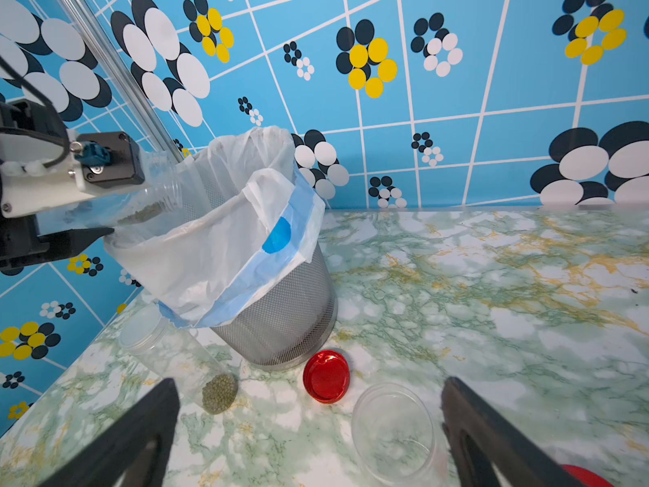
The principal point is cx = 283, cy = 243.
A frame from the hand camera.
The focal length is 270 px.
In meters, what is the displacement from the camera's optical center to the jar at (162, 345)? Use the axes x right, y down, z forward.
(-0.163, 0.116, 0.314)
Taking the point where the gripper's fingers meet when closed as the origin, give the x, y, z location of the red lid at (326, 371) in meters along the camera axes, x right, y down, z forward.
(0.033, 0.124, 0.287)
